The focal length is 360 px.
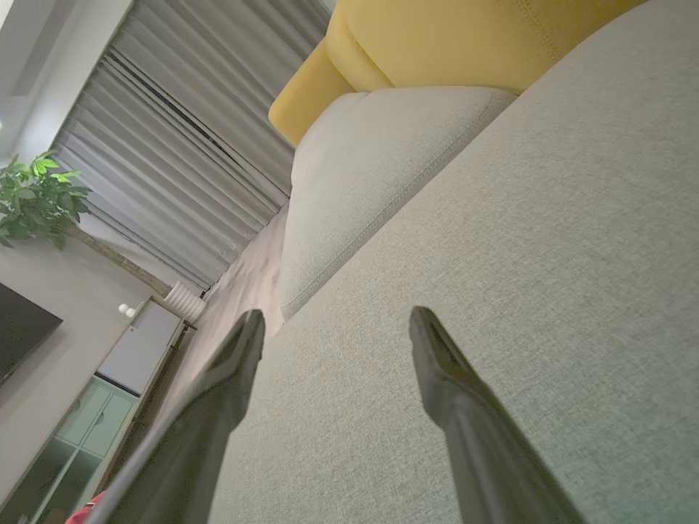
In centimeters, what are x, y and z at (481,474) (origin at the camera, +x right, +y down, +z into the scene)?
(2.3, 3.8, 6.1)

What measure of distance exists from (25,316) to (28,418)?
74.7 cm

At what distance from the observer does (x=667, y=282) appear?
0.528 feet

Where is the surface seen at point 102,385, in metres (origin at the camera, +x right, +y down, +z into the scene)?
(-1.560, 0.775, 2.110)

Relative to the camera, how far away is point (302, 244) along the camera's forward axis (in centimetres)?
75.0

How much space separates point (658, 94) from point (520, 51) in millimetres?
352

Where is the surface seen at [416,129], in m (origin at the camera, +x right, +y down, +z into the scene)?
(0.117, -0.236, 0.665)

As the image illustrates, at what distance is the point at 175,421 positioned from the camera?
6.6 cm

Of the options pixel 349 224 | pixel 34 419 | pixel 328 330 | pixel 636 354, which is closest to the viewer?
pixel 636 354

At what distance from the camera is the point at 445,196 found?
37.0cm

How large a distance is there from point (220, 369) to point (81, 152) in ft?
14.39

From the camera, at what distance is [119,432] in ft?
6.54

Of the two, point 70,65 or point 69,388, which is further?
point 70,65

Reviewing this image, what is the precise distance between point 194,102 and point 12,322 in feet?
7.78

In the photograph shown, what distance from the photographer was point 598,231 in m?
0.20

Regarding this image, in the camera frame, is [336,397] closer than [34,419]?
Yes

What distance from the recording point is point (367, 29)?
1174mm

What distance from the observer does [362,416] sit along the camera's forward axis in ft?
0.77

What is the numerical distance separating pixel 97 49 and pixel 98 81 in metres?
0.27

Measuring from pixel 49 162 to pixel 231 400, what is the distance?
12.911 feet

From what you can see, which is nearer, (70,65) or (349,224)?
(349,224)

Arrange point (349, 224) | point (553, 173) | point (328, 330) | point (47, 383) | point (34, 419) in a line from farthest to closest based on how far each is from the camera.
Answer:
point (47, 383) > point (34, 419) > point (349, 224) > point (328, 330) > point (553, 173)

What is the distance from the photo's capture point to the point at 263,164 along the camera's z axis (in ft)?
12.08
